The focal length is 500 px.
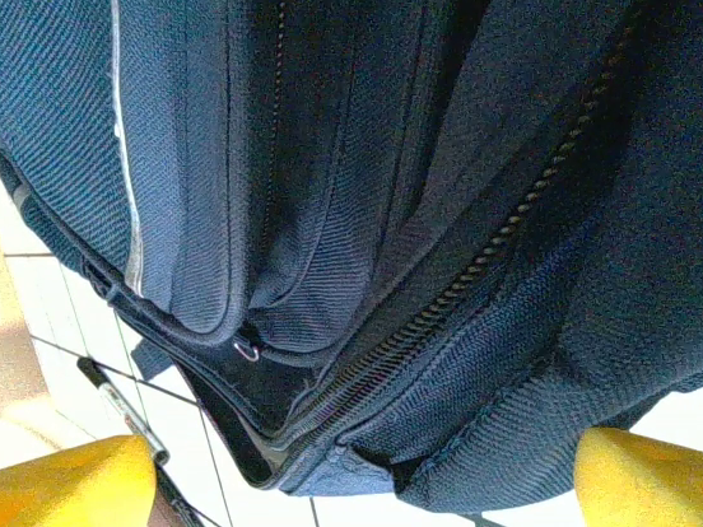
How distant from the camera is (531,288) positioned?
0.095 metres

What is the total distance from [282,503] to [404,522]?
0.096 m

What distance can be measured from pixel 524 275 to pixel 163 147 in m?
0.094

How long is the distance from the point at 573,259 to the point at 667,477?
0.127 feet

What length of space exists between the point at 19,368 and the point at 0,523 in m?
0.723

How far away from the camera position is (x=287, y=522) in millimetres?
277

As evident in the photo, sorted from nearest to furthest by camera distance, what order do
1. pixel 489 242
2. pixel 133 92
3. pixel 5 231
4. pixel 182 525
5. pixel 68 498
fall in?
pixel 68 498
pixel 489 242
pixel 133 92
pixel 182 525
pixel 5 231

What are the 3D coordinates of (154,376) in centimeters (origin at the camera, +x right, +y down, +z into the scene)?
(-13.9, 7.9, 35.1)

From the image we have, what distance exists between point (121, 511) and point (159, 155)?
0.086 m

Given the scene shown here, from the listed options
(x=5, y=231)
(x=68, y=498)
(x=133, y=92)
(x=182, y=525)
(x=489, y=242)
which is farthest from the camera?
(x=5, y=231)

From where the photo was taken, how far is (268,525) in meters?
0.294

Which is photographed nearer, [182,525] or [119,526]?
[119,526]

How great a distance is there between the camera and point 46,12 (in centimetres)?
12.5

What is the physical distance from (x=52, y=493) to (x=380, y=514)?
175mm

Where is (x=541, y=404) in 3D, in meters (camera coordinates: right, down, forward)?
(0.035, 0.026, 0.092)

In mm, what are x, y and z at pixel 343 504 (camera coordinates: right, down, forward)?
(-4, 113, 233)

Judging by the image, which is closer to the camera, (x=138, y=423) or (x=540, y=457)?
(x=540, y=457)

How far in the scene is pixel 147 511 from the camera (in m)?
0.091

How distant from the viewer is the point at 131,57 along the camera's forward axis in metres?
0.120

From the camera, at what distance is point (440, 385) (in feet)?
0.360

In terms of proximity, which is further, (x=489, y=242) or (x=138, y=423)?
(x=138, y=423)

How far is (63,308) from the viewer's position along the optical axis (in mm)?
471

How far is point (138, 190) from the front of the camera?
140 mm
